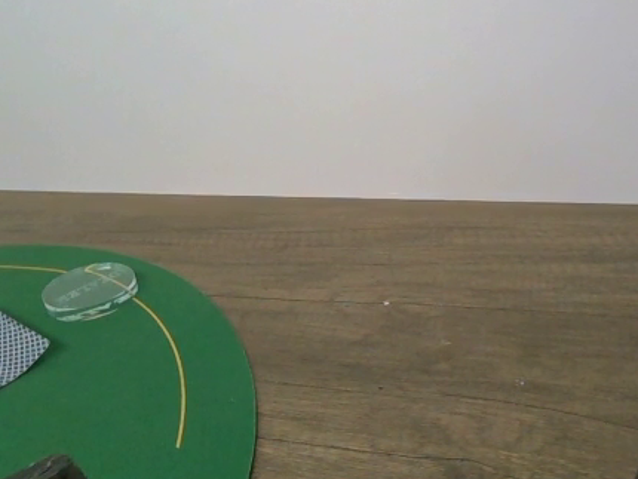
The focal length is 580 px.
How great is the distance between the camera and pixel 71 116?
0.561 meters

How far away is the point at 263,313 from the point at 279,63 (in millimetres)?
225

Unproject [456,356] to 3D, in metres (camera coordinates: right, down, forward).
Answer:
(0.076, 0.065, 0.315)

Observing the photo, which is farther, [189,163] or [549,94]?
[189,163]

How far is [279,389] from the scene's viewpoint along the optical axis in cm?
30.4

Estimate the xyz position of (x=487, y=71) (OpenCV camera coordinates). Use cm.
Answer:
(13.0, -12.9, 45.1)

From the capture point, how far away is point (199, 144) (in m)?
0.541

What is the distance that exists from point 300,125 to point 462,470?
0.340m

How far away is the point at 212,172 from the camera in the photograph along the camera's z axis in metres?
0.551

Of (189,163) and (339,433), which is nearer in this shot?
(339,433)

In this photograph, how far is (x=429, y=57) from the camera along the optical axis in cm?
45.7

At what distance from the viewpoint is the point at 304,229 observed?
1.562 feet

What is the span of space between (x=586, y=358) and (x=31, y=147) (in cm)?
53.6

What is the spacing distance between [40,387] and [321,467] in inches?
6.63

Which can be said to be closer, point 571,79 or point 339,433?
point 339,433

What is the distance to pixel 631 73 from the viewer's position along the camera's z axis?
0.426 metres

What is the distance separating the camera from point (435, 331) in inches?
13.24

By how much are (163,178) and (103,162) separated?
6.3 cm

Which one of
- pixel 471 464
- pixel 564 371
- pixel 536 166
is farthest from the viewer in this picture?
pixel 536 166

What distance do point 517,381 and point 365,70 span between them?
11.22 inches

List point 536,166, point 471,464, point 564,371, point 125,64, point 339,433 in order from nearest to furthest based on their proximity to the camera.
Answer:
point 471,464
point 339,433
point 564,371
point 536,166
point 125,64

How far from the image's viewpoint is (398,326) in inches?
13.55

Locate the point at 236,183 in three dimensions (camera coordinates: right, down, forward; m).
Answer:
(-0.076, -0.052, 0.550)
